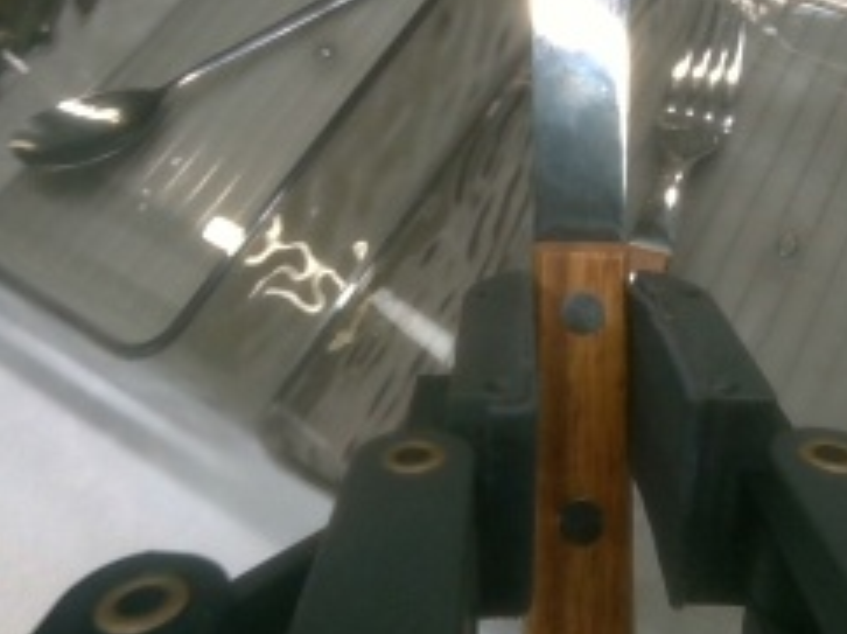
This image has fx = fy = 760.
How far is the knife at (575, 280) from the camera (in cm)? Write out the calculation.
Actual span: about 1.0 cm
Opposite edges: (537, 280), (624, 280)
Span in pixels = 624 - 537 = 87 px
Depth = focal length * actual span / span in pixels = 760 * 1.0 / 87 = 8.7 cm
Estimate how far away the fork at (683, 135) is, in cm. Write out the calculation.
Actual span: about 2.1 cm
Opposite edges: (657, 127), (717, 146)
Span in pixels = sqrt((717 - 657)^2 + (146 - 127)^2) = 63 px
Depth = focal length * actual span / span in pixels = 760 * 2.1 / 63 = 25.3 cm
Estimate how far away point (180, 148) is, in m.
0.274
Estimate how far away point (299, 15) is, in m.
0.297
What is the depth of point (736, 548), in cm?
7.3
